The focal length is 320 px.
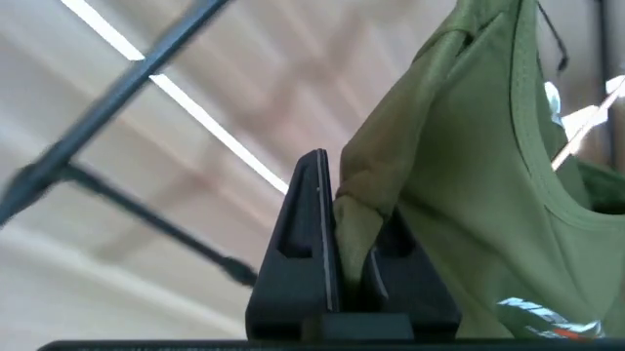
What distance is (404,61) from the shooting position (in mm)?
799

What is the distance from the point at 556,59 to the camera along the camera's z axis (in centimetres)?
86.2

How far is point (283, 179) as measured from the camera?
77.7 centimetres

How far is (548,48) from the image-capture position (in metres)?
0.845
